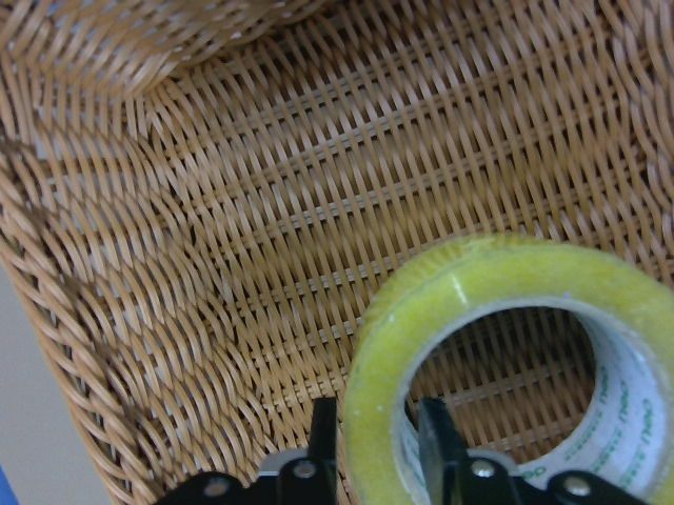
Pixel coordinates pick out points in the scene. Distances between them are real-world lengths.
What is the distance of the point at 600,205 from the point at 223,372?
168mm

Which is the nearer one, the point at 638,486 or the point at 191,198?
the point at 638,486

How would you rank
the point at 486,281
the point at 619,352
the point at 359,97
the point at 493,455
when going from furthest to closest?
the point at 359,97, the point at 619,352, the point at 486,281, the point at 493,455

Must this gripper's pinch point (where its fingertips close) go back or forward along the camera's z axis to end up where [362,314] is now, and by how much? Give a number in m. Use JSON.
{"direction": "forward", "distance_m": 0.047}

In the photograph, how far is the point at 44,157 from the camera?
167 mm

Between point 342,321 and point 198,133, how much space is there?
3.89 inches

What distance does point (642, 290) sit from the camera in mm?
143

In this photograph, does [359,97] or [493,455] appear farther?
[359,97]

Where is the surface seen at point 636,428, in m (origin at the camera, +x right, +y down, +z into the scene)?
(0.104, 0.061, 0.171)

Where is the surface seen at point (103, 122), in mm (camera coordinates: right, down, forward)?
(-92, -51, 190)

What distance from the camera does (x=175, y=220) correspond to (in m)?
0.20

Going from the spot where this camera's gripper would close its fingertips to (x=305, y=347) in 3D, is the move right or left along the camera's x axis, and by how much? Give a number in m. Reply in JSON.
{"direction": "left", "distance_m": 0.027}

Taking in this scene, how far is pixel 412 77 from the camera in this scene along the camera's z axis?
0.19 metres

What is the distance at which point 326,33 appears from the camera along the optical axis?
193 mm

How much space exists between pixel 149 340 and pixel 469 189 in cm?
13.8

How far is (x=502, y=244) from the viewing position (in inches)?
5.98

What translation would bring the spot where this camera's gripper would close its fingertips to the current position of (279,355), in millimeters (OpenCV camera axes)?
(-39, -14, 52)

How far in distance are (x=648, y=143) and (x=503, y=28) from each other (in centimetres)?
7.1

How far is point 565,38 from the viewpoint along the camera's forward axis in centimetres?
18.7

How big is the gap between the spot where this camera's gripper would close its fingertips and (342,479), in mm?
61

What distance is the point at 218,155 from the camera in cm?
20.2

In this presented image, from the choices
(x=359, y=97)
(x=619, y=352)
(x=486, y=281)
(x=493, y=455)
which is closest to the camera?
(x=493, y=455)

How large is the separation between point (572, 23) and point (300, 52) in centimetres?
10.5

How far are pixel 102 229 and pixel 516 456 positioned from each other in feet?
0.52

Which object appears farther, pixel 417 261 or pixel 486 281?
pixel 417 261

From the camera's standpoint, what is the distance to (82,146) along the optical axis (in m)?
0.18

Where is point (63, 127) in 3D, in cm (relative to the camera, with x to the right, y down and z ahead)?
(-9.9, -4.6, 17.5)
